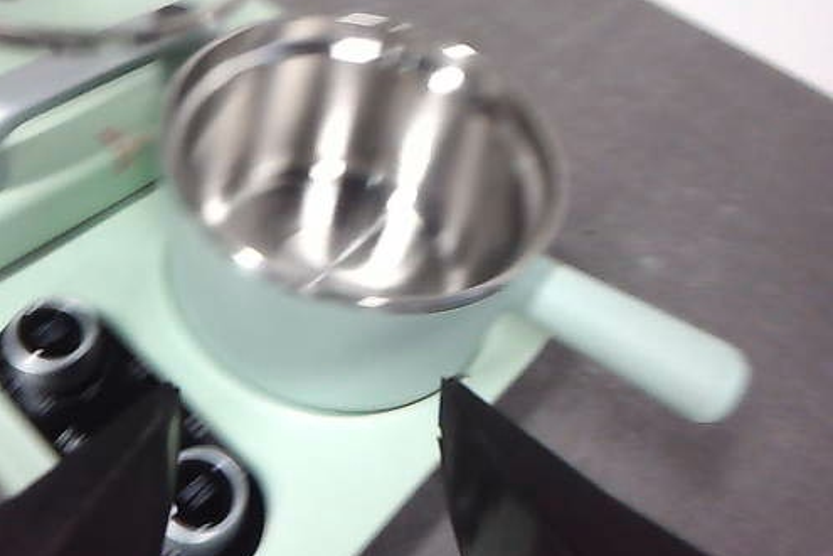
How far away from the fingertips is the steamer at x=354, y=209?

246 mm.

